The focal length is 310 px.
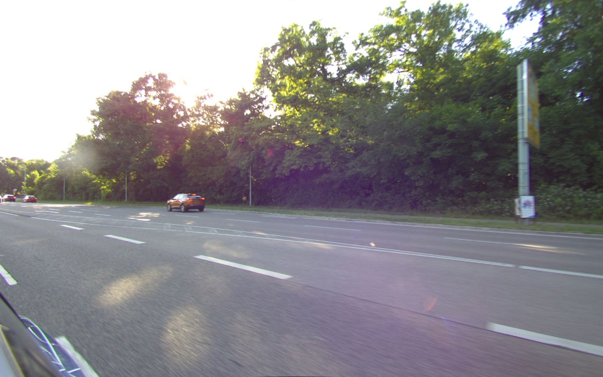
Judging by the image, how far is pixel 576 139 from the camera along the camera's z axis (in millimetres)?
15989

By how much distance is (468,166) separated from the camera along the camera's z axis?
18.3 metres

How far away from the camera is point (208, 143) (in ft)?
125

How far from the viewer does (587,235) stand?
406 inches

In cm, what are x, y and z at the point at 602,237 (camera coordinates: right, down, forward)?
(983, 157, 1009)

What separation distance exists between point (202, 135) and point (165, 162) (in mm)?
10607

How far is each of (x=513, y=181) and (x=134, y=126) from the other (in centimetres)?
4094

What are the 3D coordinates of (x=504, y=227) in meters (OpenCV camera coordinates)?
(8.00, 1.51, 12.07)

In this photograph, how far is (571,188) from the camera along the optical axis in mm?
16664

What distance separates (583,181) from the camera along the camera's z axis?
51.2ft

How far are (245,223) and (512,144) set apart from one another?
51.3ft

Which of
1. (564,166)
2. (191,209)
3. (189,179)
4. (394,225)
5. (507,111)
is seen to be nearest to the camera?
(394,225)

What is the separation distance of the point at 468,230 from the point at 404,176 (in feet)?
29.5

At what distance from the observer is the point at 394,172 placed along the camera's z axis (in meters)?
20.6

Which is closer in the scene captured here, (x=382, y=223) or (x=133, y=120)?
(x=382, y=223)

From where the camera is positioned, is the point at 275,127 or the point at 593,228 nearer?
the point at 593,228

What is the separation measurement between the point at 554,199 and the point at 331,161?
13250 mm

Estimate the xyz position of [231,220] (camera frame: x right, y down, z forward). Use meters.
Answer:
(-3.89, 1.92, 18.66)

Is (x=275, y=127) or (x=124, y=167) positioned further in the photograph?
(x=124, y=167)

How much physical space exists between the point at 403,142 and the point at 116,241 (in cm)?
1743

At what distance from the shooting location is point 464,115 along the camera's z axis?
59.8 feet

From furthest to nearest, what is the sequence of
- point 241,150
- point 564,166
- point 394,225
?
point 241,150 > point 564,166 > point 394,225

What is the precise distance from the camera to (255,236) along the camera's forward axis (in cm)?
1113
